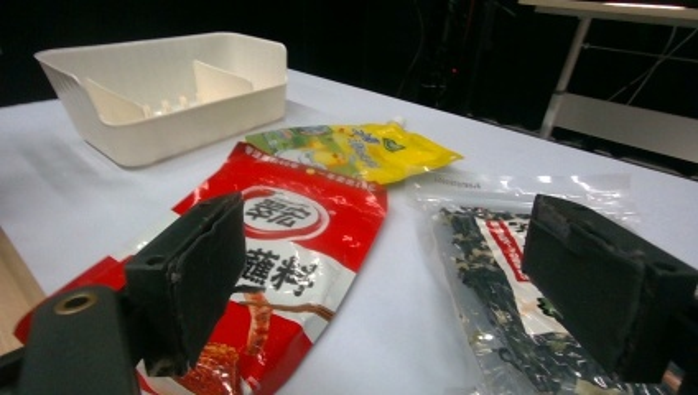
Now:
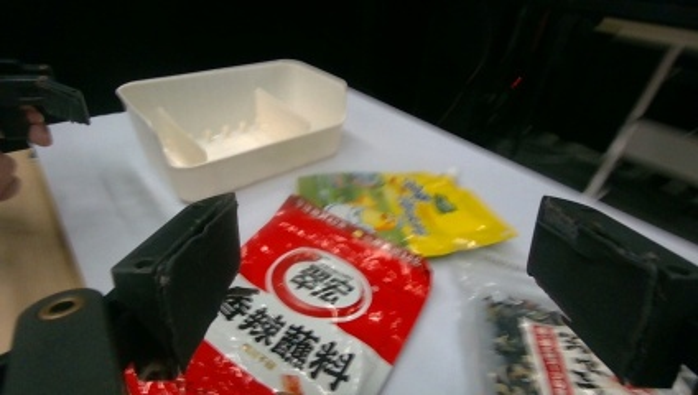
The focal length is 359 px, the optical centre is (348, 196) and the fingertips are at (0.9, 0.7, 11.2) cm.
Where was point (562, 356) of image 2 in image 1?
[513, 237]
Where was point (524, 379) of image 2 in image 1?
[481, 257]
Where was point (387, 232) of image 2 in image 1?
[339, 168]
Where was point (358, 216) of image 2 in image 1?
[308, 157]
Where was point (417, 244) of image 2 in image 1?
[369, 174]
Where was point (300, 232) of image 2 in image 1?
[252, 175]
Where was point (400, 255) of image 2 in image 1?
[354, 185]
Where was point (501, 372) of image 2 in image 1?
[460, 256]
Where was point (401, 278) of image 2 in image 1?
[358, 202]
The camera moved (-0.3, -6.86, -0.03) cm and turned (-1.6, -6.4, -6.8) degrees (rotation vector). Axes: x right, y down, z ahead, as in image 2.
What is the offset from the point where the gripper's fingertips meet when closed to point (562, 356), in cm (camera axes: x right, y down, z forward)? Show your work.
In image 1: (513, 237)
Lens distortion: small
Without the rotation = (513, 237) rotated by (1.6, 6.4, 6.8) degrees = (558, 252)
Shift in y = 252 − 356 = -104 px
Pixels from centre = 252 − 196 = 56 px
Depth = (focal length × move down − pixels from centre × move ahead) / shift = (359 × (-6.86) − 56 × (-0.03)) / (-104) = (-2462.74 − (-1.68)) / (-104) = -2461.06 / (-104) = 23.7 cm
Right of the camera ≈ 14.3 cm
Down from the camera ≈ 10.7 cm
Offset = (right, down, depth) − fingertips = (14.3, 10.7, 23.7) − (0.9, 0.7, 11.2) = (13.4, 10.0, 12.5) cm
Would closing now pinch that exact spot? no
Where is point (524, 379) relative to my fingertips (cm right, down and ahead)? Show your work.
In image 1: (481, 257)
Lens distortion: small
Without the rotation = (481, 257) rotated by (1.6, 6.4, 6.8) degrees = (520, 268)
Shift in y = 268 − 379 = -111 px
Pixels from centre = 268 − 196 = 72 px
Depth = (focal length × move down − pixels from centre × move ahead) / shift = (359 × (-6.86) − 72 × (-0.03)) / (-111) = (-2462.74 − (-2.16)) / (-111) = -2460.58 / (-111) = 22.2 cm
Right of the camera = (x − centre x) × depth / focal length = (524 − 348) × 22.2 / 359 = 10.9 cm
Down from the camera = (y − centre y) × depth / focal length = (379 − 196) × 22.2 / 359 = 11.3 cm
Offset = (right, down, depth) − fingertips = (10.9, 11.3, 22.2) − (0.9, 0.7, 11.2) = (10.0, 10.6, 11.0) cm
Would closing now pinch that exact spot? no
